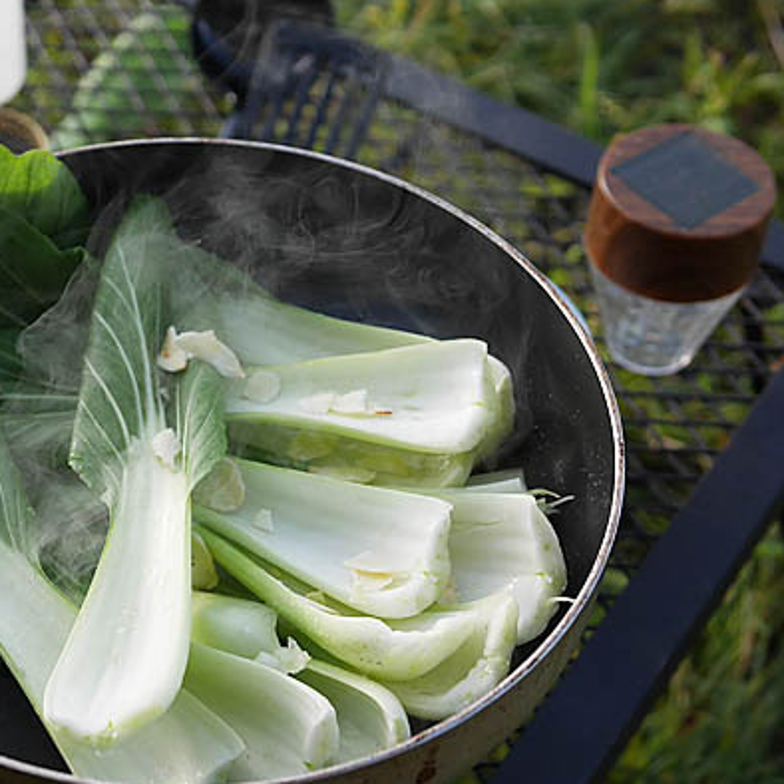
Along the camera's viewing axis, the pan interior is 23.1 inches out.
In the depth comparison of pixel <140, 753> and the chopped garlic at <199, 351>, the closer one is pixel <140, 753>.
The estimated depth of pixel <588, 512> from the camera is 20.4 inches.
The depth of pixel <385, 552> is 19.7 inches.
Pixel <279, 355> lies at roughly 21.9 inches from the camera.
